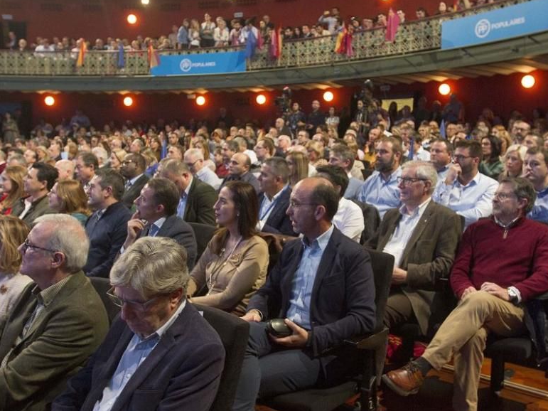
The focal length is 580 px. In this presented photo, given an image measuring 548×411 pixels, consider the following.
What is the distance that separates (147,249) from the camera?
1.82m

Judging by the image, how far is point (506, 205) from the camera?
2882mm

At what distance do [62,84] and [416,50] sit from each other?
10.4m

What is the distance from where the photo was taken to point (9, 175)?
4909 mm

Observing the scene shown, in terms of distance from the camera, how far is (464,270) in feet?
9.74

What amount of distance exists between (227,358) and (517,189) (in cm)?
183

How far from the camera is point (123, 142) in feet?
37.9

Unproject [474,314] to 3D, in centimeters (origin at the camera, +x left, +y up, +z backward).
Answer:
(-91, -49, -260)

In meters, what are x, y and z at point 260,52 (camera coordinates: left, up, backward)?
(0.34, 3.84, -14.49)

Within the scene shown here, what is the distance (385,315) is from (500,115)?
9.90 meters

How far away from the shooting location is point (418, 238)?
3.12 m

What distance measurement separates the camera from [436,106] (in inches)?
466

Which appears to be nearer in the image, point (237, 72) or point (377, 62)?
point (377, 62)

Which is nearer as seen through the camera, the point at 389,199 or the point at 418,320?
the point at 418,320

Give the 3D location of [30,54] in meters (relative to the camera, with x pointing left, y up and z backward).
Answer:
(6.97, 4.33, -16.83)

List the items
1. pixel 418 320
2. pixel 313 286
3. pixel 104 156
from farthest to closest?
pixel 104 156 → pixel 418 320 → pixel 313 286

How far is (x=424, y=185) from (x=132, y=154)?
3365 mm

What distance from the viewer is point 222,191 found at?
2.97 meters

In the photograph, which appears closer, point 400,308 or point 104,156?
point 400,308

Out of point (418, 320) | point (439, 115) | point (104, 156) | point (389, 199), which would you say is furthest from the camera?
point (439, 115)

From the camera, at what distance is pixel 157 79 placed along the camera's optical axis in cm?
1622

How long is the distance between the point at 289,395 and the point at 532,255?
1.45 m

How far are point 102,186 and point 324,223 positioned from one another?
1.95 meters
